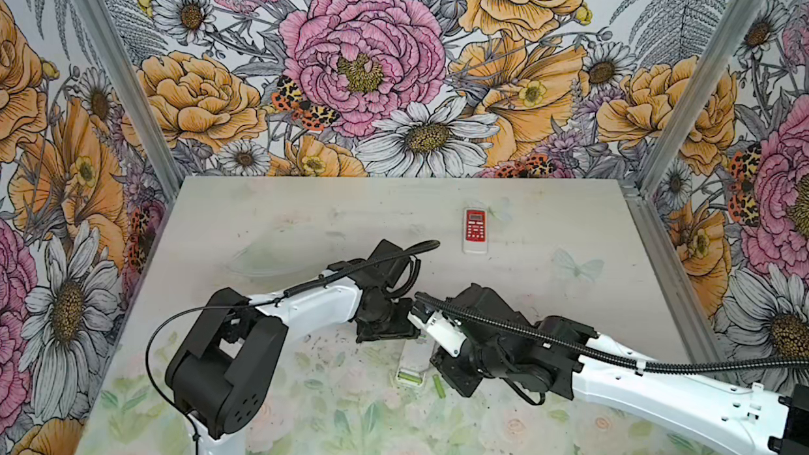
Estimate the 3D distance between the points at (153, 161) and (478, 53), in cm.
78.4
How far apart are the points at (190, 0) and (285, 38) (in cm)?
18.2
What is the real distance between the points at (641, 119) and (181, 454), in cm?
116.3
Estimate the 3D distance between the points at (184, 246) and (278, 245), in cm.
22.2
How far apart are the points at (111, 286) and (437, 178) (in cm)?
77.7
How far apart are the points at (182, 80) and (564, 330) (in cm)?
91.2
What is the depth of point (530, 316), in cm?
101.0
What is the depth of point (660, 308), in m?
1.027
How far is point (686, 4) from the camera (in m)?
0.935
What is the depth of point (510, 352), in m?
0.589
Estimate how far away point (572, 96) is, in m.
1.085
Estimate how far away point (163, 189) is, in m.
1.234
